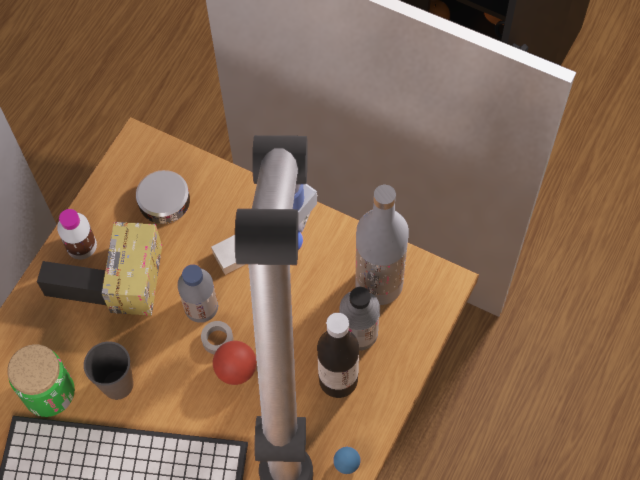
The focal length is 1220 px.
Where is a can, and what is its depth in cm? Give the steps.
Position in the image: (163, 197)
Endpoints: (155, 172), (171, 222)
Span in pixels = √((171 - 155)² + (222 - 172)²) = 52 px
Real span ≈ 8.8 cm
Distance = focal length × real span / span in pixels = 1220 × 8.8 / 52 = 206.5 cm
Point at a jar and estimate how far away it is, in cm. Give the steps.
Position in the image: (40, 380)
Endpoints: (19, 396), (62, 364)
Span in pixels = √((62 - 19)² + (396 - 364)²) = 54 px
Real span ≈ 7.6 cm
Distance = focal length × real span / span in pixels = 1220 × 7.6 / 54 = 171.7 cm
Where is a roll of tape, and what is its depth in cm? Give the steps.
Position in the image: (211, 329)
Endpoints: (203, 344), (228, 326)
Span in pixels = √((228 - 203)² + (344 - 326)²) = 31 px
Real span ≈ 4.8 cm
Distance = focal length × real span / span in pixels = 1220 × 4.8 / 31 = 188.9 cm
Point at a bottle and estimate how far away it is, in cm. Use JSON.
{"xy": [362, 315], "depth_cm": 177.8}
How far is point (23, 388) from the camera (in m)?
1.743
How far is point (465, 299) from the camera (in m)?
1.914
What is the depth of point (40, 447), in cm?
180.7
